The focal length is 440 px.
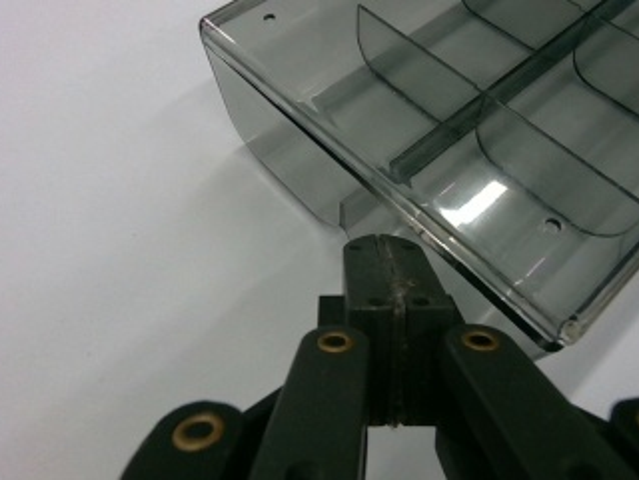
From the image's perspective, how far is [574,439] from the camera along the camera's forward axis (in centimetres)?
5.0

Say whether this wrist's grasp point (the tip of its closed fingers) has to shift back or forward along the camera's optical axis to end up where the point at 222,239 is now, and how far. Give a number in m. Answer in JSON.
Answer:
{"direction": "forward", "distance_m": 0.036}

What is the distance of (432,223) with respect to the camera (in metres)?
0.087

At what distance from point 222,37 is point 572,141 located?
123 millimetres

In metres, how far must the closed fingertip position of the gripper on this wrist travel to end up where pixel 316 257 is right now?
0.035

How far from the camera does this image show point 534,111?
0.158 m

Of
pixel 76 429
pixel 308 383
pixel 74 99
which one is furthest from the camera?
pixel 74 99

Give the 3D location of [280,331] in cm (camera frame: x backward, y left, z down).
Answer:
(-13.4, 1.2, 2.8)

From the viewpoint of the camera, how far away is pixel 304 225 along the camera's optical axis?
0.149 meters

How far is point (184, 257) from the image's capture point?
0.148 meters

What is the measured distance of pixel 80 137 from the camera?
174mm

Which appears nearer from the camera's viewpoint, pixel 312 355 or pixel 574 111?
pixel 312 355

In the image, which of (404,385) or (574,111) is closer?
(404,385)

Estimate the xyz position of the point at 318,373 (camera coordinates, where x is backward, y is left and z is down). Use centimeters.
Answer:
(-6.3, 0.0, 1.9)

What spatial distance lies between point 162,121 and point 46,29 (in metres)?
0.088

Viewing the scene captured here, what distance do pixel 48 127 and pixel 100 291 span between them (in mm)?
79

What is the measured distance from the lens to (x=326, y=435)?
0.171 ft

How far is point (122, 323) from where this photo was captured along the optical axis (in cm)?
13.9

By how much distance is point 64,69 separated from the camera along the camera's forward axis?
0.192m

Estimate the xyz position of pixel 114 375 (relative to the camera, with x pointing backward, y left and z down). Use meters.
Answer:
(-0.133, 0.061, 0.040)

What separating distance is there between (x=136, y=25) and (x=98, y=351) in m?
0.148

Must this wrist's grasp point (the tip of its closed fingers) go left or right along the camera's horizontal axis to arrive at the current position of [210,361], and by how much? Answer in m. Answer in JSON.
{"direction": "left", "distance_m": 0.049}

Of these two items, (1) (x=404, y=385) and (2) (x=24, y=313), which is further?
(2) (x=24, y=313)

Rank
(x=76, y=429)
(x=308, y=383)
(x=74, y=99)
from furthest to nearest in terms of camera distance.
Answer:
(x=74, y=99) > (x=76, y=429) > (x=308, y=383)

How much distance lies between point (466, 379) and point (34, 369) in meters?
0.132

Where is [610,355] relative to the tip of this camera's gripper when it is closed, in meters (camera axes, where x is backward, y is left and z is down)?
(-0.010, -0.070, 0.027)

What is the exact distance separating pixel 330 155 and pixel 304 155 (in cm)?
1.5
